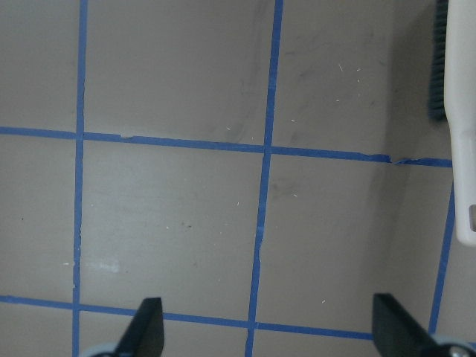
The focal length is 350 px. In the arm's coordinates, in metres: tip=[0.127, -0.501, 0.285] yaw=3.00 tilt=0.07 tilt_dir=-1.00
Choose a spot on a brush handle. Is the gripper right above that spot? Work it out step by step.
Brush handle: pixel (460, 52)
Where the gripper would land: (261, 213)
Gap right in the picture ~ 0.211 m
Gap up in the picture ~ 0.176 m
Picture right, in the arm's axes = (cos(yaw), sin(yaw)) = (cos(3.00), sin(3.00)) = (-0.990, 0.141)
Picture up, in the arm's axes = (-sin(yaw), cos(yaw)) = (-0.141, -0.990)
Move = gap right * picture right + gap up * picture up = 0.211 * (-0.990, 0.141) + 0.176 * (-0.141, -0.990) = (-0.234, -0.144) m
Goal = tip + move = (0.127, -0.501) + (-0.234, -0.144) = (-0.107, -0.645) m
Distance to move = sqrt((-0.234)**2 + (-0.144)**2) = 0.275 m
Lined up (within 0.02 m)? 0.275 >= 0.02, so no
